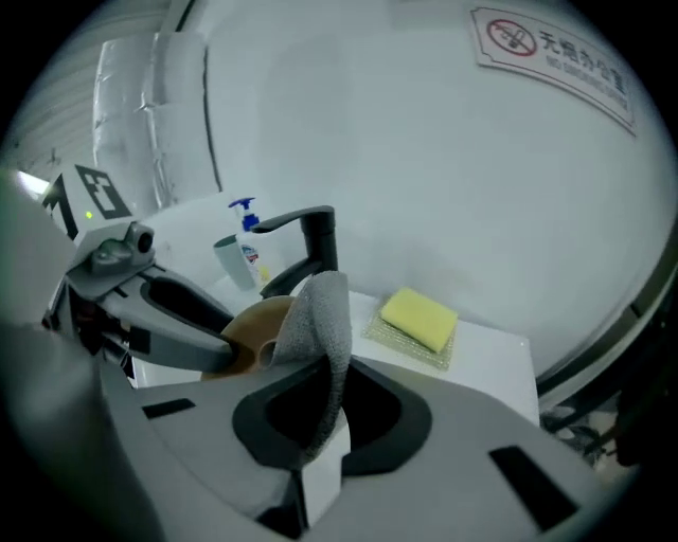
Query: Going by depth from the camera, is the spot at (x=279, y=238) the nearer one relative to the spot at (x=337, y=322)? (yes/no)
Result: No.
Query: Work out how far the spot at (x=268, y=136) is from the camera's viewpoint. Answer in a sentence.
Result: In camera coordinates, the spot at (x=268, y=136) has a depth of 10.2 inches.
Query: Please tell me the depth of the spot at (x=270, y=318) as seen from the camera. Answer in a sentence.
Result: From the lens, the spot at (x=270, y=318) is about 5.0 inches away.
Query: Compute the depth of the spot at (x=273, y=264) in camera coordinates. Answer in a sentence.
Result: The distance from the camera to the spot at (x=273, y=264) comes out to 10.9 inches.
